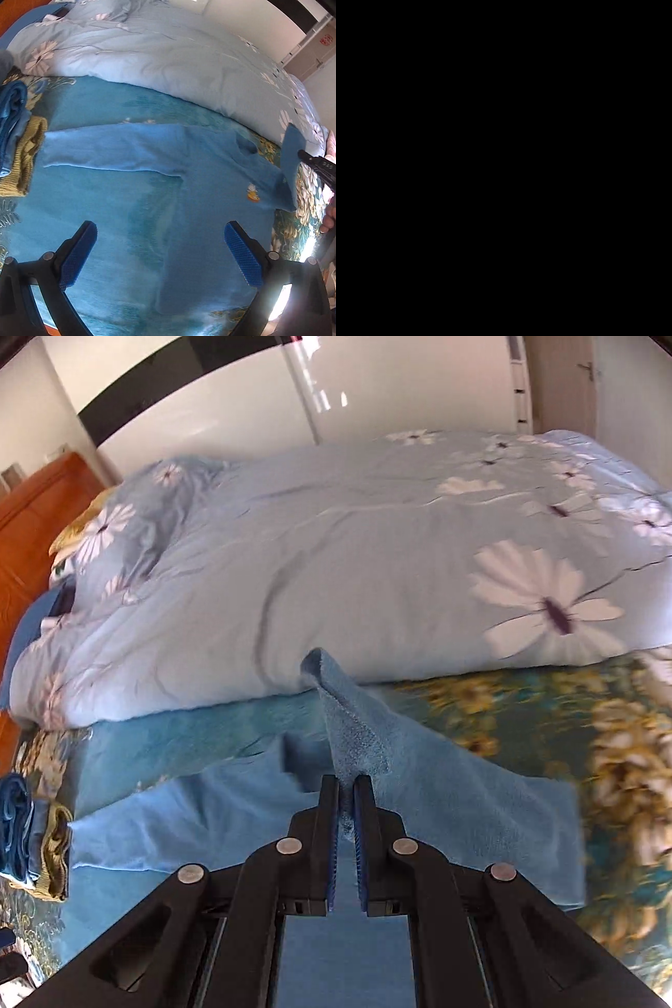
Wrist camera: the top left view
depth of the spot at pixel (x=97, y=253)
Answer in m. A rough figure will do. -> Estimated at 0.24m.
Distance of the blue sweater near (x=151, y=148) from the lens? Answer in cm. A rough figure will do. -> It's 34cm away.
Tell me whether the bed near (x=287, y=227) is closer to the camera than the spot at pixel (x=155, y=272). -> Nope.
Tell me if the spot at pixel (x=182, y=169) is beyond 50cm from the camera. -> Nope.
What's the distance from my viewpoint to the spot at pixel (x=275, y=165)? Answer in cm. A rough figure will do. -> It's about 46cm away.
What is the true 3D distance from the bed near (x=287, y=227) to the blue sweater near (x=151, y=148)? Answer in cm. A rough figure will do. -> That's roughly 50cm.
